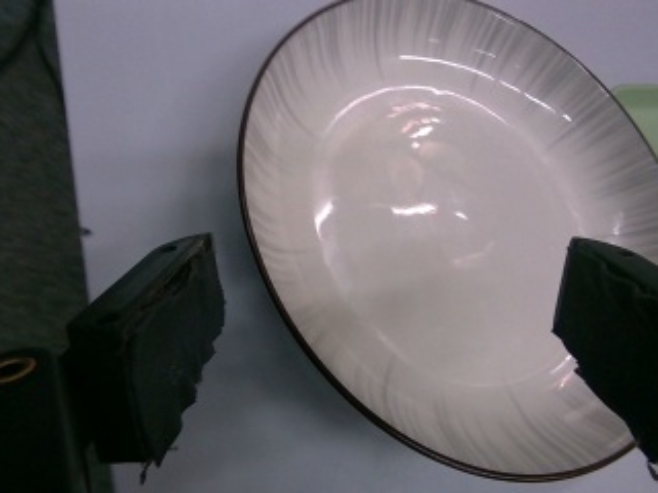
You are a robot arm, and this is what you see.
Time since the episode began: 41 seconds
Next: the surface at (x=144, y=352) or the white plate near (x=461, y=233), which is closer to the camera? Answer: surface at (x=144, y=352)
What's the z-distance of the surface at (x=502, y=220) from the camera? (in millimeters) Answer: 189
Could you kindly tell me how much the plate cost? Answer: I'm sorry, but I can't tell the plate's price from a photo.
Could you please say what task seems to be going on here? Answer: The gripper seems to be positioned around a plate, perhaps to pick it up or just after putting it down.
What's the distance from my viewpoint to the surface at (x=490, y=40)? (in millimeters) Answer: 191
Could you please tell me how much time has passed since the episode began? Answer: 41 seconds
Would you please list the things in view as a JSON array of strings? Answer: ["white plate with grey streaks and a dark rim", "two black gripper fingers", "white table surface", "light green object at the right edge", "dark grey floor"]
